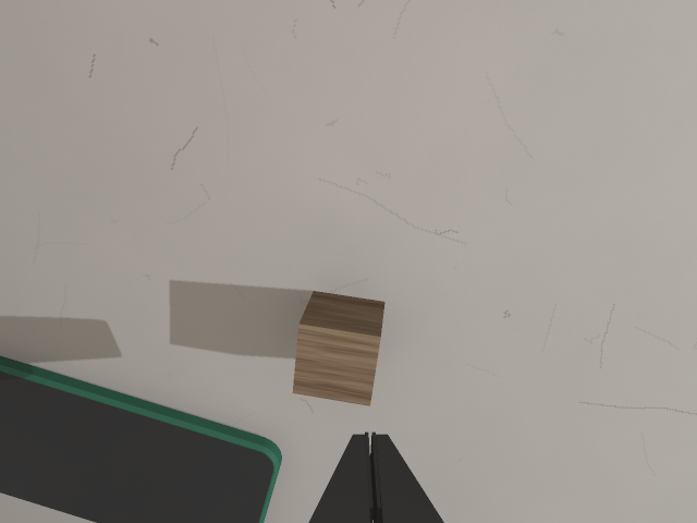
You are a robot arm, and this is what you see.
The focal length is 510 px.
Check which of the phone located at (125, 454) and the block located at (338, 348) is farther from the camera. Use a full sentence.
Answer:
Of the phone located at (125, 454) and the block located at (338, 348), the one sitting further away is the phone.
Guess how far the point at (460, 467) is from the lens. Use a full sentence.
Answer:
From where the picture was taken, the point at (460, 467) is about 21.1 centimeters away.
What distance is there between the phone located at (125, 454) and the block located at (338, 348)? Use a full sentence.
Answer:
The straight-line distance between the phone located at (125, 454) and the block located at (338, 348) is 11.8 centimeters.
What's the z-distance of the point at (119, 227) from the camera? Use a full sentence.
Answer:
Measured from the camera, the point at (119, 227) is 19.1 centimeters away.
distance camera the point at (58, 445)
Use a full sentence.
Answer:
The distance from the camera to the point at (58, 445) is 22.1 centimeters.
For this image, is the point at (595, 364) less than 14 centimeters away from the camera? (Y/N)
Answer:
N
